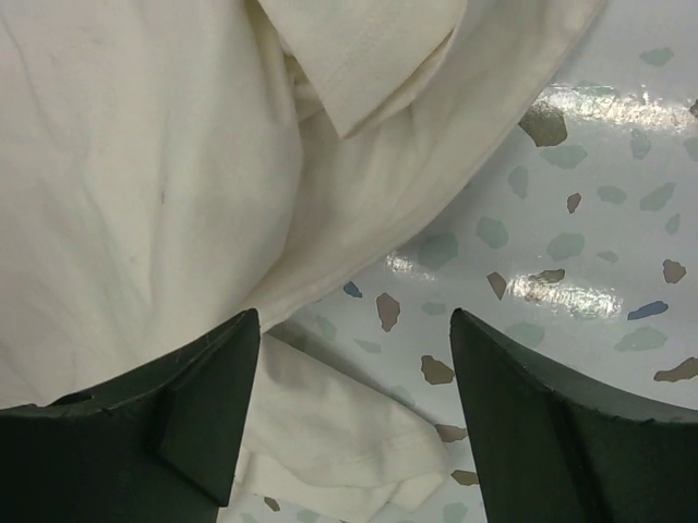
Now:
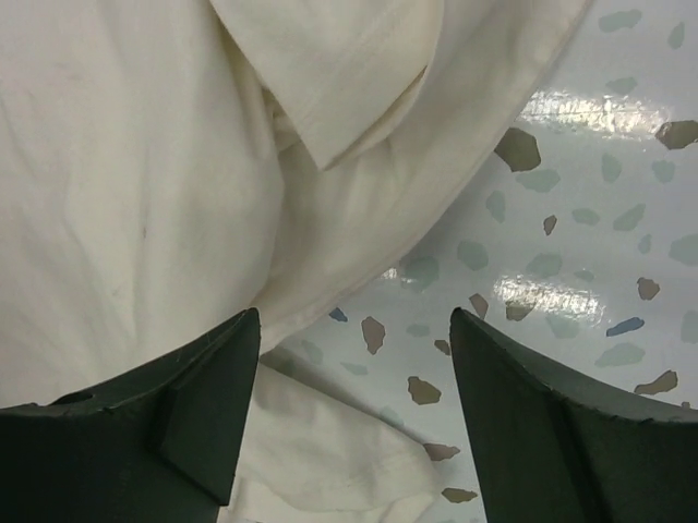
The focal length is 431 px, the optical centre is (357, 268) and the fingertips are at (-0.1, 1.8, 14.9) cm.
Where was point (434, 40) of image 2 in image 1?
[462, 3]
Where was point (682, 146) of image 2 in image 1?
out of view
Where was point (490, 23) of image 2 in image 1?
out of view
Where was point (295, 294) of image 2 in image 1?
[310, 266]
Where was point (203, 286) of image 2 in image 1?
[219, 254]
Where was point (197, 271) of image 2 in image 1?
[214, 239]
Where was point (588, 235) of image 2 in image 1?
[613, 215]
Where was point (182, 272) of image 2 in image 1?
[199, 239]
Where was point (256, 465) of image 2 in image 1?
[267, 438]
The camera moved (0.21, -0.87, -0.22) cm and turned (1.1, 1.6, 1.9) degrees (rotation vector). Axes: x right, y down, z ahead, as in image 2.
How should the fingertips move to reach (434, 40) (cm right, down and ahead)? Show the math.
Match in image 1: (462, 3)
Lens distortion: small, but the parallax is too slight for a reliable depth
Estimated depth ~ 15.3 cm
Right of the camera = (x - centre x) * depth / focal length = (434 - 357) * 15.3 / 431 = 2.7 cm
Down from the camera = (y - centre y) * depth / focal length = (40 - 268) * 15.3 / 431 = -8.1 cm
Offset = (right, down, depth) - fingertips = (2.7, -8.1, 15.3) - (-0.1, 1.8, 14.9) = (2.8, -9.9, 0.4) cm
Between the fingers? no
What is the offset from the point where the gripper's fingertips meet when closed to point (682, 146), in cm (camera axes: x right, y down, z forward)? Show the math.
Match in image 1: out of view, so can't triangulate
Estimated depth ~ 16.9 cm
Right of the camera ~ 12.9 cm
Down from the camera ~ -4.9 cm
Offset = (right, down, depth) - fingertips = (12.9, -4.9, 16.9) - (-0.1, 1.8, 14.9) = (13.0, -6.7, 2.0) cm
Between the fingers? no
